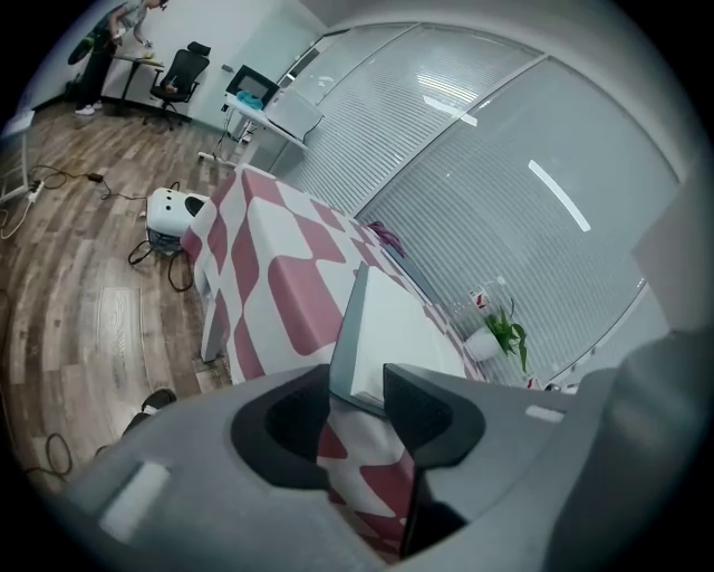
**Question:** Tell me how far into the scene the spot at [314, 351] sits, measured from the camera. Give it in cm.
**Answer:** 11.1

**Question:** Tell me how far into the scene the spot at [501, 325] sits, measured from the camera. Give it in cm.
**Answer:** 41.8

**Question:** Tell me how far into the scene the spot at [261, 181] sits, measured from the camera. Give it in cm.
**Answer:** 20.2

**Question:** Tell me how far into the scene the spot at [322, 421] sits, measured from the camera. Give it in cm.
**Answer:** 8.1

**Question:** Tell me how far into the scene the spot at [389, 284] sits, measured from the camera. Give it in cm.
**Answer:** 23.6

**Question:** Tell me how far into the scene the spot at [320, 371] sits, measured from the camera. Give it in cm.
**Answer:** 8.5

